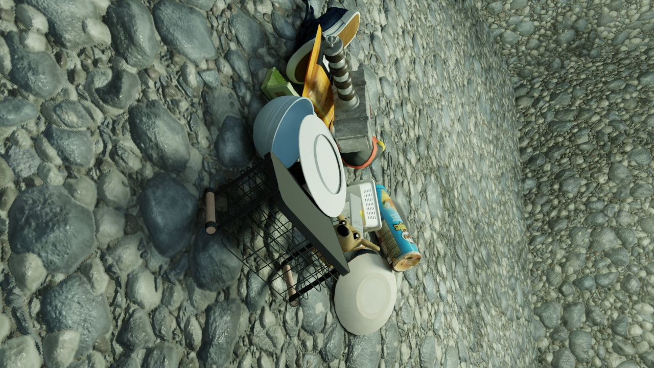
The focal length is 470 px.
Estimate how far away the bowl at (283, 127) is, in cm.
91.7
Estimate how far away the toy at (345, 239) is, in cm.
99.0
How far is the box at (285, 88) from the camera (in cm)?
101.6
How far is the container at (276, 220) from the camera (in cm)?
80.6
